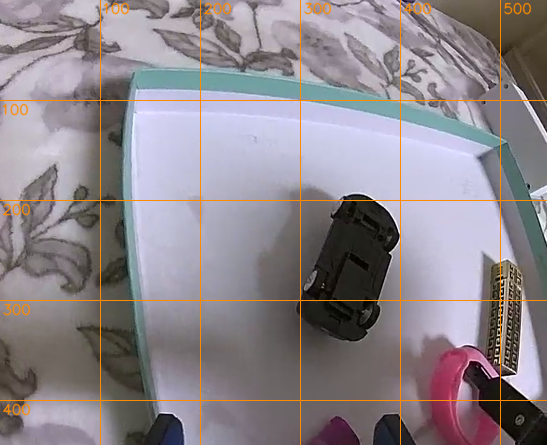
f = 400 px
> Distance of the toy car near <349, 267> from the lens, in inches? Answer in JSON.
{"result_in": 6.7}
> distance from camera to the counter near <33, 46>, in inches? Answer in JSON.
{"result_in": 7.7}
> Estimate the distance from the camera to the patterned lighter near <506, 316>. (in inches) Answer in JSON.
{"result_in": 8.8}
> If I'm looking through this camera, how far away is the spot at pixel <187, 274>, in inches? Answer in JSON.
{"result_in": 6.7}
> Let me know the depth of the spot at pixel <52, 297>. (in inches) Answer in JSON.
{"result_in": 5.7}
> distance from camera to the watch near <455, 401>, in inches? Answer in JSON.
{"result_in": 7.0}
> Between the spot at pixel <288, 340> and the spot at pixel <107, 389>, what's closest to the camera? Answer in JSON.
{"result": "spot at pixel <107, 389>"}
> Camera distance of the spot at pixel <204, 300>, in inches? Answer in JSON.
{"result_in": 6.6}
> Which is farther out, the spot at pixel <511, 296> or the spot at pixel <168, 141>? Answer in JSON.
{"result": "spot at pixel <511, 296>"}
